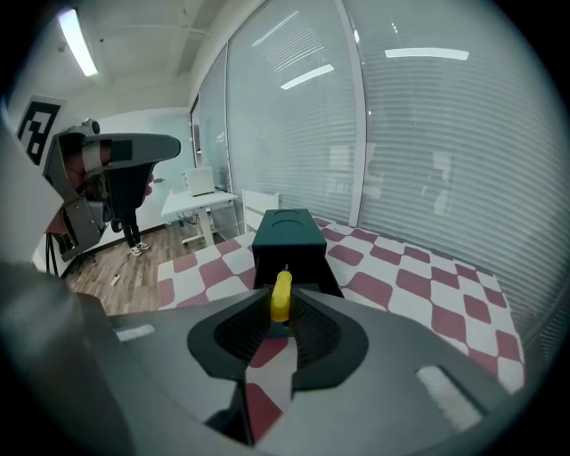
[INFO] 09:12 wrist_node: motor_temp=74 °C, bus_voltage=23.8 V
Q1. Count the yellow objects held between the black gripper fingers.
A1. Just one.

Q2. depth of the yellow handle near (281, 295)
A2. Maybe 10.3 cm.

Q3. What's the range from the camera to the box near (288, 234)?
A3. Looks like 29.1 cm.

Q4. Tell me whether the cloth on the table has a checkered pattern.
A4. Yes, the cloth is checkered.

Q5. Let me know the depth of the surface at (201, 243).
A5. About 174.5 cm.

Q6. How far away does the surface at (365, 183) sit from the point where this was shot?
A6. Looks like 41.1 cm.

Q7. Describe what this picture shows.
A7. A gripper with black fingers holds a small yellow object in front of a dark green and black box-like item on a red and white checkered tablecloth, with glass partitions and a white desk in the background.

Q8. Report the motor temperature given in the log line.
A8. 74 °C

